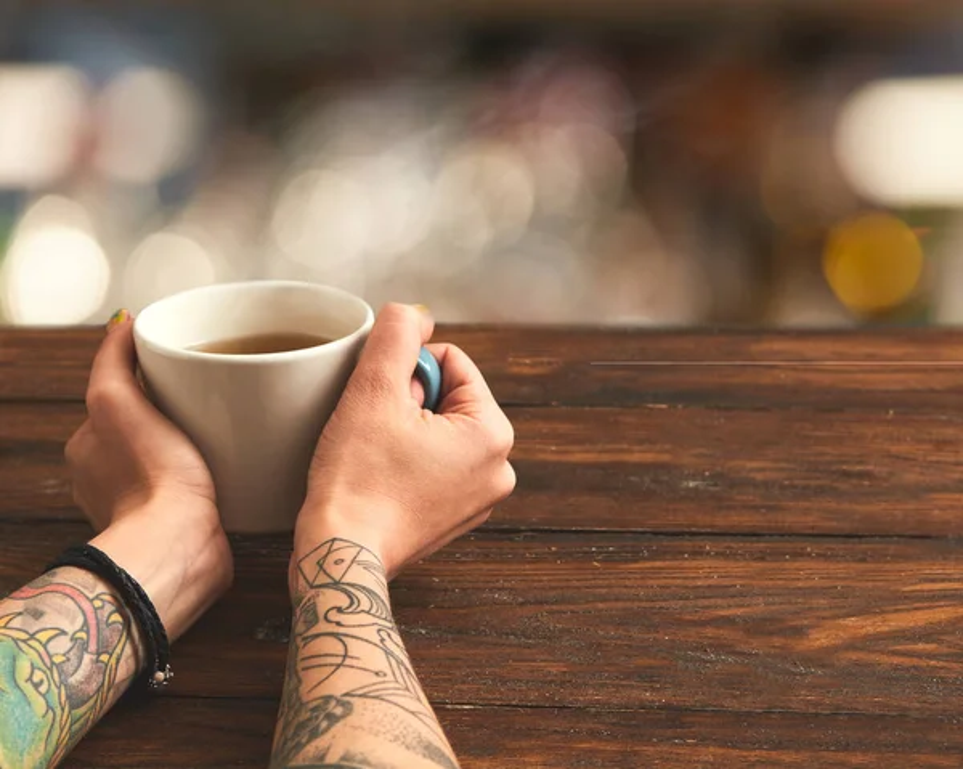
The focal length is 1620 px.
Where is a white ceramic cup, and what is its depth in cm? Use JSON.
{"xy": [252, 387], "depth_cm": 63.6}
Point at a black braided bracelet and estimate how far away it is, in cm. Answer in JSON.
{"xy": [130, 602], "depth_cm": 63.2}
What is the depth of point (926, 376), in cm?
83.8
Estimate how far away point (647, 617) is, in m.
0.65
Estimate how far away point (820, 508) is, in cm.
72.1
